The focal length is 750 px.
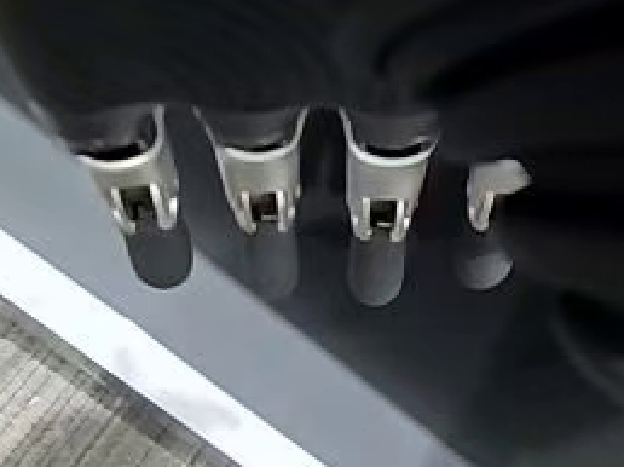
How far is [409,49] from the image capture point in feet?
0.226

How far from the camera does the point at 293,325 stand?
1.676 ft

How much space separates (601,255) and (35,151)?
1.570ft

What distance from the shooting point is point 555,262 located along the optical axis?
65 millimetres

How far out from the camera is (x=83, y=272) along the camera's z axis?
1.551 feet

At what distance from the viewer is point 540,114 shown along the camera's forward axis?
6.1 cm

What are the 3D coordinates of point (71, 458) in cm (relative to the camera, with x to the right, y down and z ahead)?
(-19.1, 17.9, 58.5)

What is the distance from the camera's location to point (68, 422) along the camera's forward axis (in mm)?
594

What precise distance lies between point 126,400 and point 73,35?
568mm

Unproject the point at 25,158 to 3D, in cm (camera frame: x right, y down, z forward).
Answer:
(-17.6, -4.2, 49.0)

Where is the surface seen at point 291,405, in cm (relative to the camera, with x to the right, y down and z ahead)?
(-1.6, 11.6, 48.9)

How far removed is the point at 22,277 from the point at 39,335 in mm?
136

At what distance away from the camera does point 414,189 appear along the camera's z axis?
0.523 ft

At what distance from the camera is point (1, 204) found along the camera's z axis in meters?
0.472

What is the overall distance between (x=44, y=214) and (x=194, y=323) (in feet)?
0.360

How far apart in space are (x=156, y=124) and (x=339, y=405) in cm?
38.7

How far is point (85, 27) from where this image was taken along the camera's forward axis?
3.29 inches
